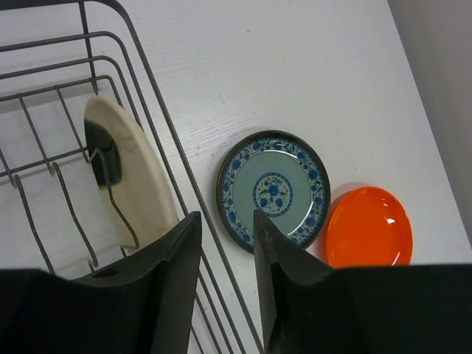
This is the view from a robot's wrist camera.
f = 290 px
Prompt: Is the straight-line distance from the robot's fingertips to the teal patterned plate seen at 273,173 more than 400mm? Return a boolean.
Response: False

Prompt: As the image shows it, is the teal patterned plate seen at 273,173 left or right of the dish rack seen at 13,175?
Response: Right.

